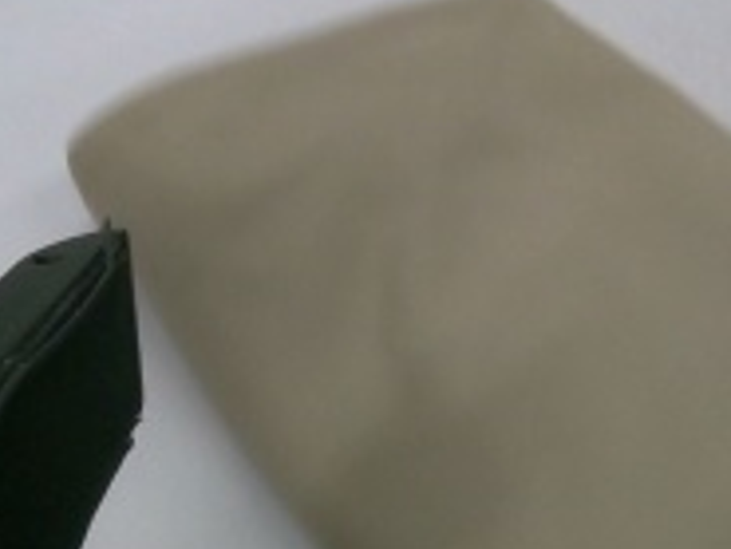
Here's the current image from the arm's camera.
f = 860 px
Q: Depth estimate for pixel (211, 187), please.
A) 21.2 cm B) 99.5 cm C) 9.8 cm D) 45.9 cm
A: A
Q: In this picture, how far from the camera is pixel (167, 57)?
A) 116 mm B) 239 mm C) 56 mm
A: B
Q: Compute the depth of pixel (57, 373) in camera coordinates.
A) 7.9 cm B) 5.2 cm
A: A
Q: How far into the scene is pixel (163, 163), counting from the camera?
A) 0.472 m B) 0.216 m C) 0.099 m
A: B
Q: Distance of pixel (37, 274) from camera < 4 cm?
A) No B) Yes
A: A
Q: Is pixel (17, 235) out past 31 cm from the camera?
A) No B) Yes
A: A
